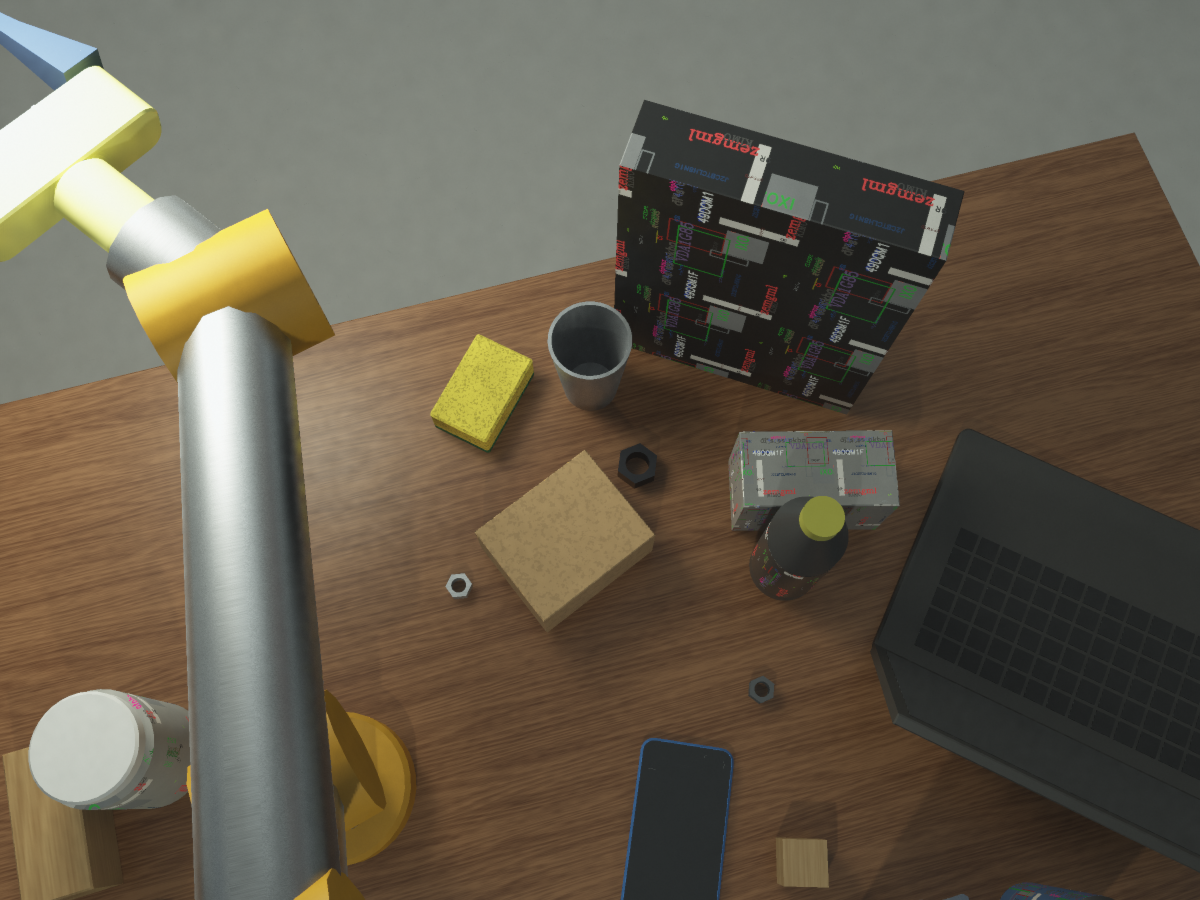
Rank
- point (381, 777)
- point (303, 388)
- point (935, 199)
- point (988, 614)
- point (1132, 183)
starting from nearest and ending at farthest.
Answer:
point (935, 199), point (381, 777), point (988, 614), point (303, 388), point (1132, 183)

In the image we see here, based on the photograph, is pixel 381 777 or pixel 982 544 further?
pixel 982 544

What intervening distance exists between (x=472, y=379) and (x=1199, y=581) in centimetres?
64.1

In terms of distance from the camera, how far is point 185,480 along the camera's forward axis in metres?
0.60

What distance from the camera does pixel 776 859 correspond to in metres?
0.85

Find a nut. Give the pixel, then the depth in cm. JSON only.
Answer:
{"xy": [755, 695], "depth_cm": 88.4}

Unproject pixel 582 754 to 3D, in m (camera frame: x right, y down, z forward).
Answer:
(-0.014, 0.247, 0.879)

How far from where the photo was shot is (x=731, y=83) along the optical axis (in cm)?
203.0

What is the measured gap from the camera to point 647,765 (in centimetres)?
86.9

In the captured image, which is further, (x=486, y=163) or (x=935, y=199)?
(x=486, y=163)

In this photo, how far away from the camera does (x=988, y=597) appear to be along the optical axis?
2.976 feet

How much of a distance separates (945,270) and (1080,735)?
1.404 ft

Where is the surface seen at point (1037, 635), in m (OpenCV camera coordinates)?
(0.363, 0.154, 0.897)

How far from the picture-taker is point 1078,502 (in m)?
0.93

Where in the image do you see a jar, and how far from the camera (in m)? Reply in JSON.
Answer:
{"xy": [111, 751], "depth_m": 0.749}

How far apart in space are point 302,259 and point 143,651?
1.14 m

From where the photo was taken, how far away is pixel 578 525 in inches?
34.52

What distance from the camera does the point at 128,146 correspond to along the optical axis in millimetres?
709

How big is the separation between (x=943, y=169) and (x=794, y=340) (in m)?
1.27
